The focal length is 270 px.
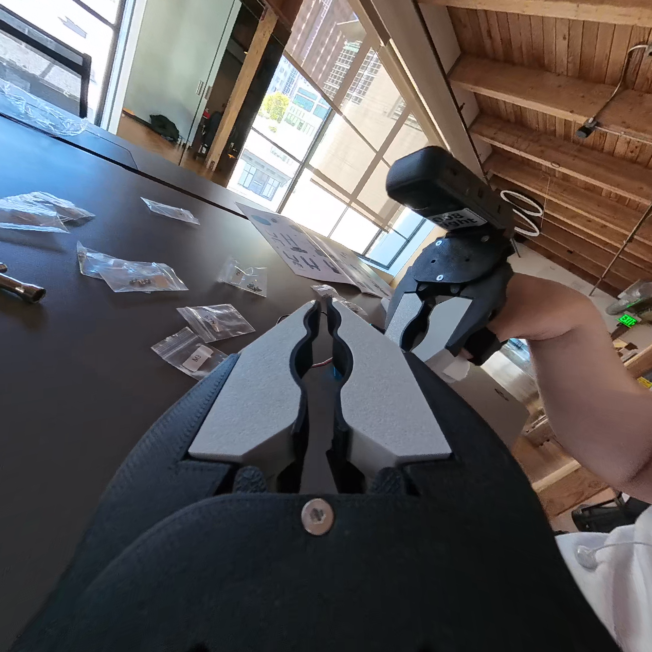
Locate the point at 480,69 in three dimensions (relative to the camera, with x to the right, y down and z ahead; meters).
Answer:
(1.978, -3.284, 3.506)

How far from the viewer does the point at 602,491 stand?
1836 mm

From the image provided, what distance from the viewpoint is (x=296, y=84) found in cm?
316.7

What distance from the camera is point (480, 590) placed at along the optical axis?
4.2 centimetres

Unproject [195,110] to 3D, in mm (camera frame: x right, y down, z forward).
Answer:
(-1355, -2245, 2846)

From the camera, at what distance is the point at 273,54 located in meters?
2.418

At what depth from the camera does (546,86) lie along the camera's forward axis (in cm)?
306.5

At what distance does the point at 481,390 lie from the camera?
0.551 metres

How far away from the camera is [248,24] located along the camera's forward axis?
2.528 m

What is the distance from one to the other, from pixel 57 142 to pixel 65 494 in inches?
17.57

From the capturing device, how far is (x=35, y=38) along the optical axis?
1.444 meters

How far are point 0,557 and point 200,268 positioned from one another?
256 mm

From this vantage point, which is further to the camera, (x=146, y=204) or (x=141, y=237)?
(x=146, y=204)

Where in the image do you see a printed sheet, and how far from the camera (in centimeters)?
(300, 254), 56.3 centimeters

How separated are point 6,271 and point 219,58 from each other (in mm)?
3662

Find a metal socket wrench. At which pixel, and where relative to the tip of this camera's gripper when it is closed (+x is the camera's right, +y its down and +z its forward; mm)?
(21, 287), offset (-174, -8, 4)

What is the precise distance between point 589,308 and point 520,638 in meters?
0.274

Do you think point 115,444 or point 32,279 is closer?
point 115,444

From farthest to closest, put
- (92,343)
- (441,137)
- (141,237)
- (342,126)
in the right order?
(441,137) > (342,126) > (141,237) > (92,343)
